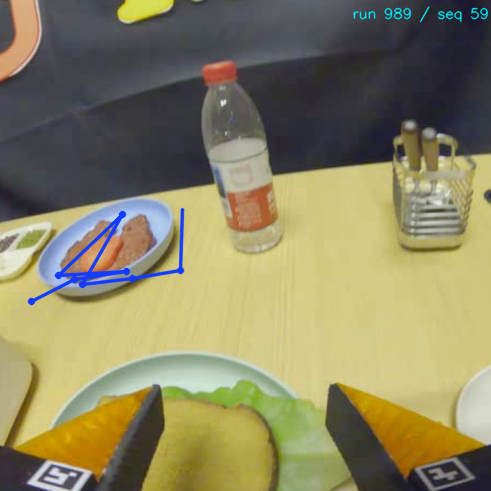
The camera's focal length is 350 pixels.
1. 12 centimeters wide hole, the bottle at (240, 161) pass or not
Yes
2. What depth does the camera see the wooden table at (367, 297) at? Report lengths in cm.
Approximately 31.4 centimeters
